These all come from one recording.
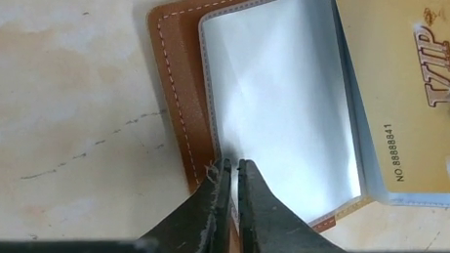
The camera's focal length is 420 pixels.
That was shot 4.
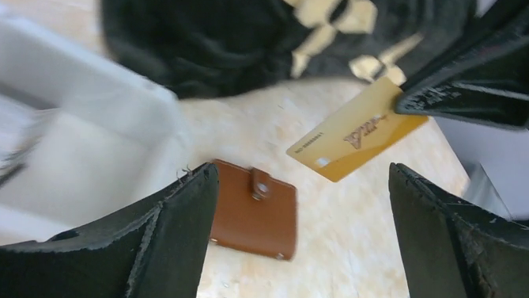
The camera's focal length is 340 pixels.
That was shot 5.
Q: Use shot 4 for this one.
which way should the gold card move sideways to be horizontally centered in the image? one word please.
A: left
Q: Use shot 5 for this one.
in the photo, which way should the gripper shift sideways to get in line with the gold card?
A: right
